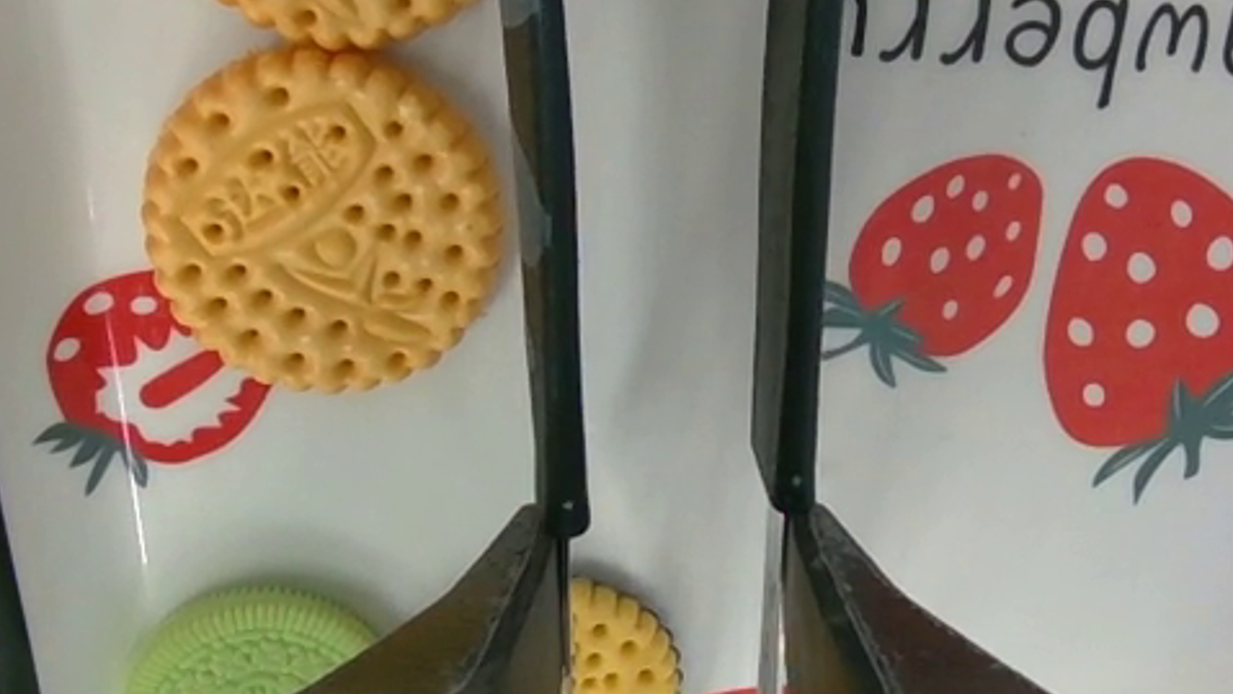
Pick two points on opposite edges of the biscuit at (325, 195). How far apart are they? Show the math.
Actual size ≈ 4.7 cm
Endpoints: (309, 392), (337, 52)
Size in the image = √((337 − 309)² + (392 − 52)²) = 341 px
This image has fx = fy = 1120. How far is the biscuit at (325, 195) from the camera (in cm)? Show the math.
Distance from the camera = focal length × actual size / size in the image = 1120 × 4.7 / 341 = 15.4 cm
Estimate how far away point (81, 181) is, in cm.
15.2
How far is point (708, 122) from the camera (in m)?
0.167
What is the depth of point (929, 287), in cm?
18.5
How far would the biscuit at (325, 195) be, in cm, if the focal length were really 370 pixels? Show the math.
Distance from the camera = focal length × actual size / size in the image = 370 × 4.7 / 341 = 5.1 cm
